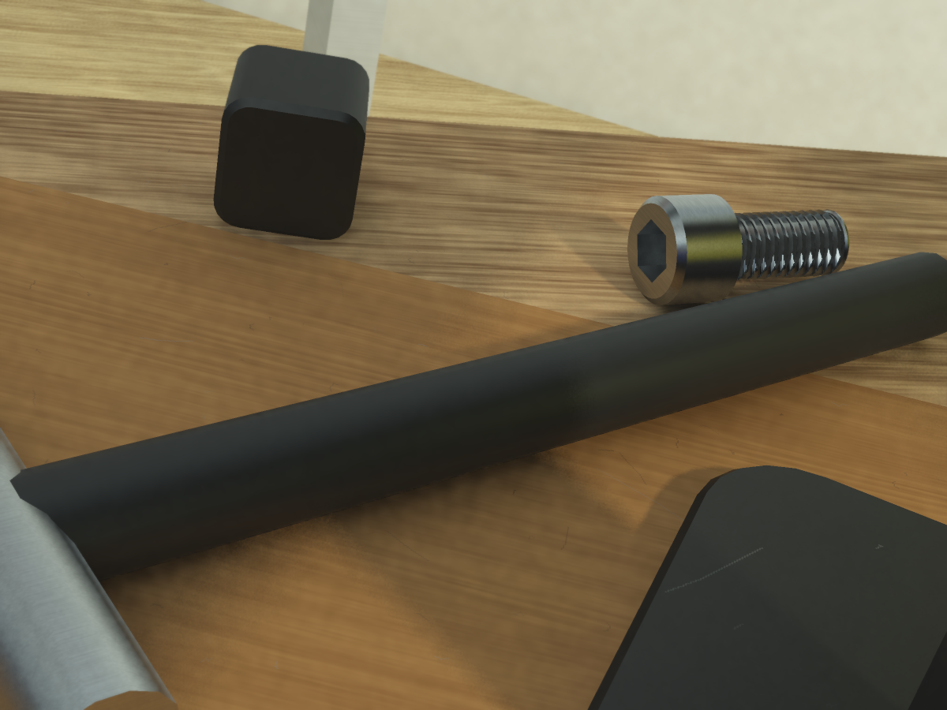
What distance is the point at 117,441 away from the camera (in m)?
0.339

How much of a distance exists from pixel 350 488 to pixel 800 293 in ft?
0.481

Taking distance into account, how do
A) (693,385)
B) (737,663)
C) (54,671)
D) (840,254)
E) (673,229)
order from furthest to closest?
(840,254) > (673,229) > (693,385) > (737,663) > (54,671)

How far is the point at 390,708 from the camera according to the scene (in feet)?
0.947

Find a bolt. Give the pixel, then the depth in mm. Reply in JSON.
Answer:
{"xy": [726, 247], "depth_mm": 419}

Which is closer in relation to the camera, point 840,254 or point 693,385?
point 693,385

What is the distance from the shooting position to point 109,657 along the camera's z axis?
251 millimetres

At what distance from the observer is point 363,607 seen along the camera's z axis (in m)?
0.310

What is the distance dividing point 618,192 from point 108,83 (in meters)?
2.080

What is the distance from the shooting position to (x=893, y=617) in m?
0.323

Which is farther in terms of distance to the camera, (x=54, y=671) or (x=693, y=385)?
(x=693, y=385)

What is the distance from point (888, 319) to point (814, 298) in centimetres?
2.6

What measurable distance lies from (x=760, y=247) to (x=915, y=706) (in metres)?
0.185

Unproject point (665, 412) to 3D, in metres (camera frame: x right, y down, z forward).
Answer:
(0.048, 0.014, 0.374)

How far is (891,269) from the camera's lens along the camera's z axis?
42.3 centimetres

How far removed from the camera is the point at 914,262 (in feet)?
1.407

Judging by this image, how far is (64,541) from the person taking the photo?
0.905ft

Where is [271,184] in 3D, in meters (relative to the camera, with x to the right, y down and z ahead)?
(-0.056, -0.047, 0.417)
